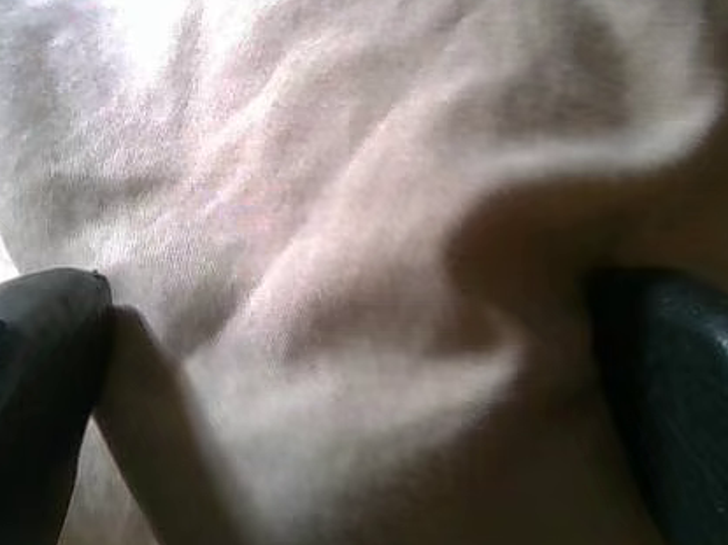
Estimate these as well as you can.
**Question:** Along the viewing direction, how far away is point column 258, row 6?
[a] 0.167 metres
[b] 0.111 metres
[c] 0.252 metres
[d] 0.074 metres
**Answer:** b

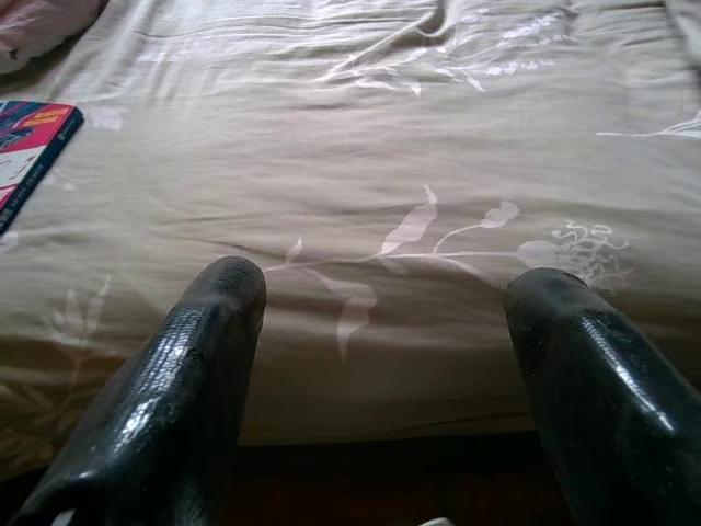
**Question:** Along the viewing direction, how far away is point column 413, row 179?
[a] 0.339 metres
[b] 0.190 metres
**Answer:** a

